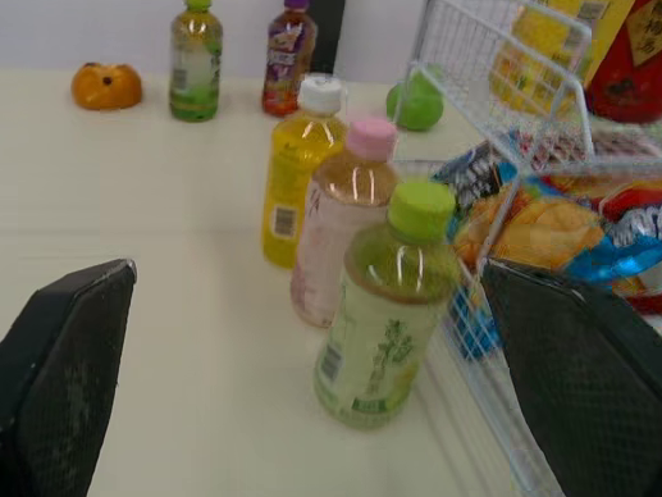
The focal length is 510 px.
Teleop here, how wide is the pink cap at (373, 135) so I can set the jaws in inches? 1.1 inches
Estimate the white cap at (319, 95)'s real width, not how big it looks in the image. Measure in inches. 1.1 inches
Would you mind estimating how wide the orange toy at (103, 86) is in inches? 2.1 inches
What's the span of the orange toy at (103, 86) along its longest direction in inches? 3.3 inches
